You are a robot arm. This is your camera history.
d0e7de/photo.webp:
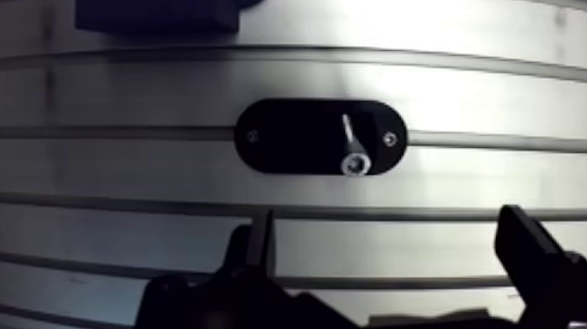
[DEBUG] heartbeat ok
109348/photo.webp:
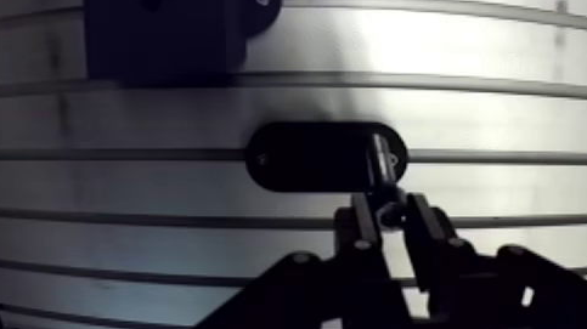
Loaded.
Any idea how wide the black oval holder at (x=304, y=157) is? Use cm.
The black oval holder at (x=304, y=157): about 4.5 cm.
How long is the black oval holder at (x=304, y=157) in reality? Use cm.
Roughly 10.4 cm.
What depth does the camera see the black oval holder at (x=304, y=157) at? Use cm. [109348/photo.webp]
Approximately 29.1 cm.
